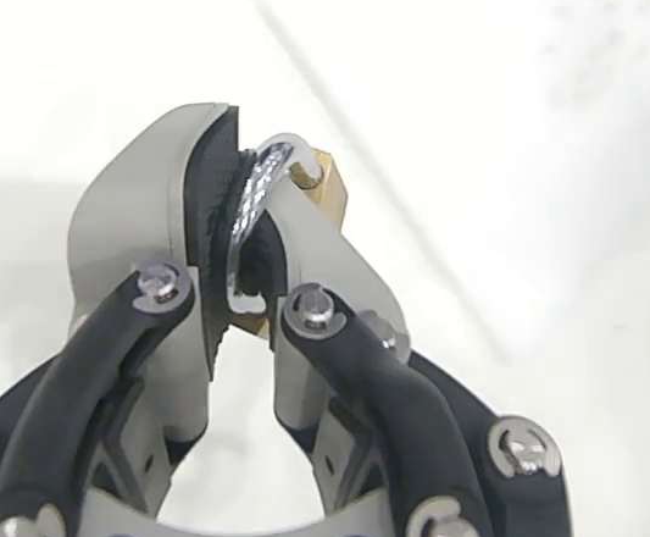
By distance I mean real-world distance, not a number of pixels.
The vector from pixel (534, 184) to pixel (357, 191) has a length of ninety millimetres.
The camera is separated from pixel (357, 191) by two hundred twenty-one millimetres.
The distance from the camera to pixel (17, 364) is one hundred seventy millimetres.
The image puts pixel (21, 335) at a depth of one hundred seventy millimetres.
